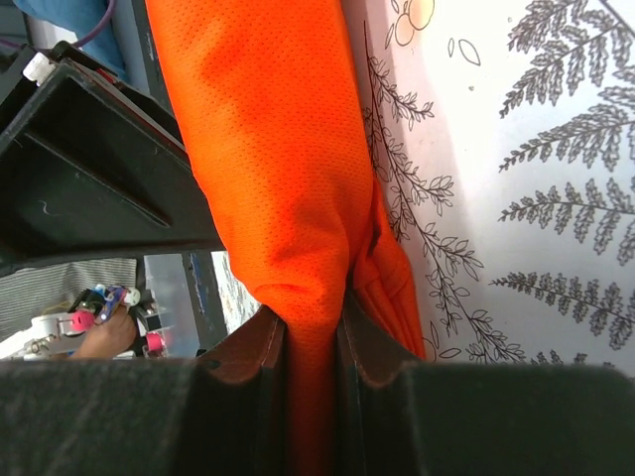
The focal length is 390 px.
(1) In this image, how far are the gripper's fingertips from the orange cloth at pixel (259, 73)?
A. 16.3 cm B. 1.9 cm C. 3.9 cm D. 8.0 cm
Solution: D.
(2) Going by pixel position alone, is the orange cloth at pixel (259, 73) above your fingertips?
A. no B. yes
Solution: B.
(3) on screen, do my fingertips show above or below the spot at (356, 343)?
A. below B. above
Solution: B.
